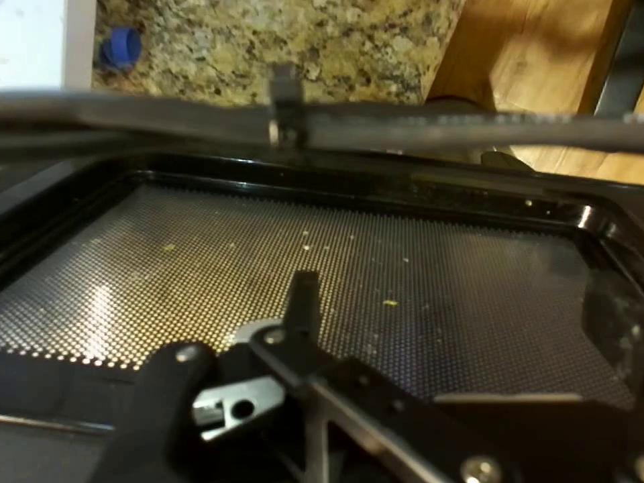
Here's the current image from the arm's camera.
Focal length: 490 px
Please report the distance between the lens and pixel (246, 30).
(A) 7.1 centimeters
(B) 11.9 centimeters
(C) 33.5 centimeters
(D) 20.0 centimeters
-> C
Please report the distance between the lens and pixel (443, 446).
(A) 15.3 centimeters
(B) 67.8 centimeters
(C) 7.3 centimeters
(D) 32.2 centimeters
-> C
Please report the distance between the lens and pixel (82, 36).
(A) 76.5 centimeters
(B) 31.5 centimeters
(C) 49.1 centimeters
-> B
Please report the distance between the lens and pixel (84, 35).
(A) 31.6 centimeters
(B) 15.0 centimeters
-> A
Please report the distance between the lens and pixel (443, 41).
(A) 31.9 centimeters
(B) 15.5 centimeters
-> A
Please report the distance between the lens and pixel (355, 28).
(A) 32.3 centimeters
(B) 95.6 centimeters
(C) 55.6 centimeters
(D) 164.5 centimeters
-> A
